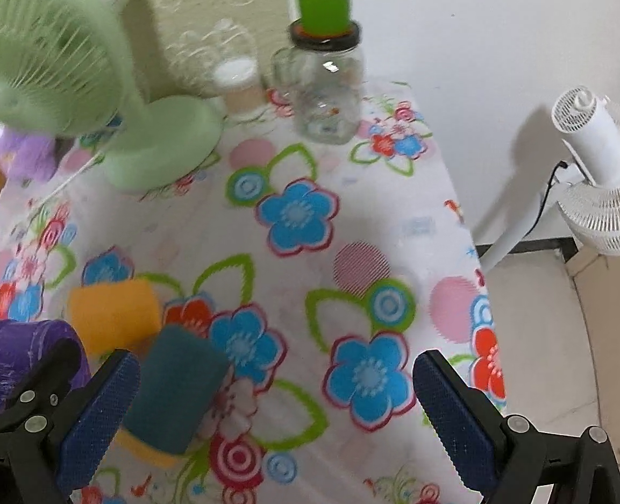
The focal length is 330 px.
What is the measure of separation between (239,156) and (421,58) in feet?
1.032

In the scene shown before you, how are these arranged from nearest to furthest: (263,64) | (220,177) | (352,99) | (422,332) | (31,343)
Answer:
1. (31,343)
2. (422,332)
3. (352,99)
4. (220,177)
5. (263,64)

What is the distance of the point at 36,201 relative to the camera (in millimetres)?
379

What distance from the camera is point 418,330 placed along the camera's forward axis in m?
0.278

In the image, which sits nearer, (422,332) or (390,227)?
(422,332)

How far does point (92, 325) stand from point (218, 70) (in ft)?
1.068

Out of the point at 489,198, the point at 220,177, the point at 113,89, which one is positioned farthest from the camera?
the point at 489,198

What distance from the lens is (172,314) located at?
11.54 inches

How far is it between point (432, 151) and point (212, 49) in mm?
322

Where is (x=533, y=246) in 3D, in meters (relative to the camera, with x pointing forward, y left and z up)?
(1.080, -0.875, 0.028)

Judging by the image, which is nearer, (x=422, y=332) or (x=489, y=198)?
(x=422, y=332)

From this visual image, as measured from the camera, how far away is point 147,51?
36.0 centimetres

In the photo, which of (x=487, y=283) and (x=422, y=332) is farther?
(x=487, y=283)

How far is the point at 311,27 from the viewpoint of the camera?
0.852 feet

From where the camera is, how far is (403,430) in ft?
0.783

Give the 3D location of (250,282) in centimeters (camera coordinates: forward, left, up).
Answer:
(30.6, 5.5, -2.9)

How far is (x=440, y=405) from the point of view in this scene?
89 mm

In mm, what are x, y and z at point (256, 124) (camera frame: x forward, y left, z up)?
(408, 68, 168)

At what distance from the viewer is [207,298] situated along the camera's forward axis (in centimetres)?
30.0

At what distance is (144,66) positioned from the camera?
0.382 metres

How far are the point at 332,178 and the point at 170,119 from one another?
233mm

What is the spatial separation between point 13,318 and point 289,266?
14.39 inches

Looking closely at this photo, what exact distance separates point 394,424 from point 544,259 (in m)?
1.231
